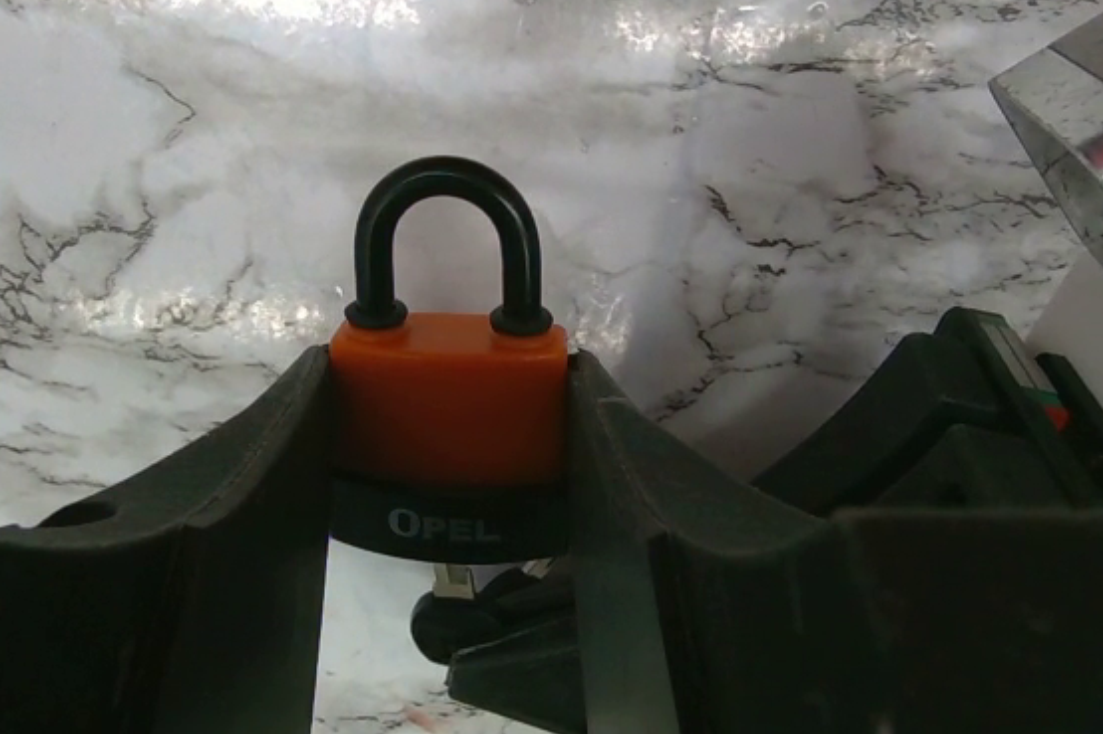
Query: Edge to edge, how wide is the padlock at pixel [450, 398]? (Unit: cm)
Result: Probably around 4.0 cm.
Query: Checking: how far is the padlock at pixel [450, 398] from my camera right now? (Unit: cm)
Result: The padlock at pixel [450, 398] sits about 13.2 cm away.
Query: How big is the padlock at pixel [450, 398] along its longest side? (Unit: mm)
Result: Looks like 69 mm.
